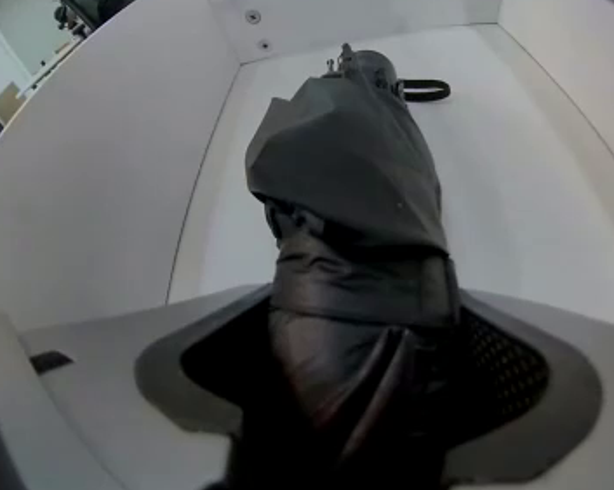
> what is distance of the point at column 559, row 247 to the camera
I need it in cm. Number only.
9.6
> what is distance of the point at column 155, row 54 to the camera
I need it in cm. Number only.
13.8
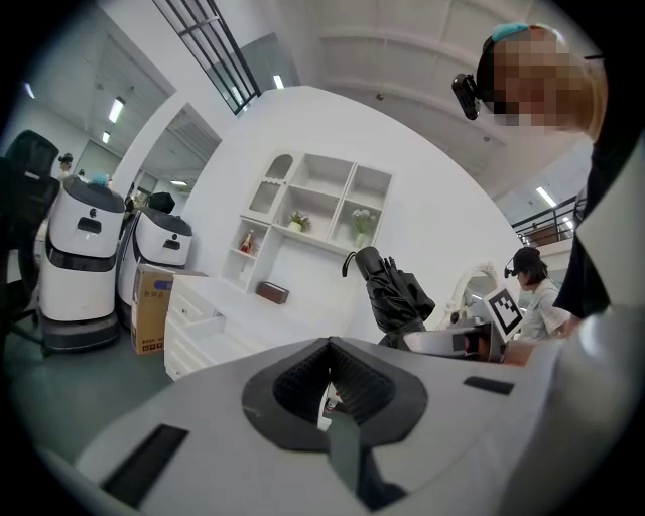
> what is distance of the point at column 246, row 176 to the camera
I need it in cm. Number only.
143.6
> what is distance of the point at column 389, row 222 to the camera
I need it in cm. Number only.
116.4
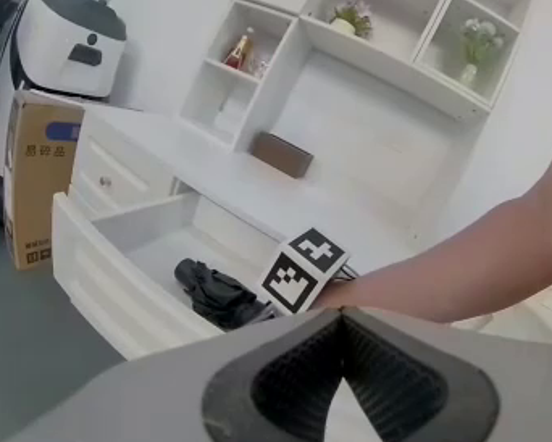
> what is distance of the point at column 291, row 142 to the camera
I need it in cm. Number only.
99.3
> what is distance of the point at column 288, row 273 to the camera
I need it in cm. Number only.
26.1
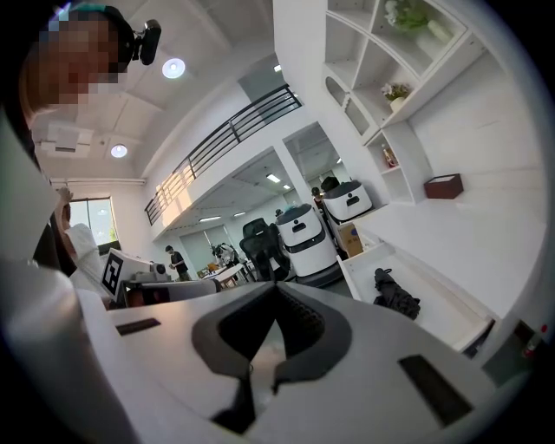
> what is distance of the point at column 361, row 207 to the camera
I need it in cm. Number only.
142.9
> what is distance of the point at column 189, row 126 to the camera
I need it in cm. Number only.
296.8
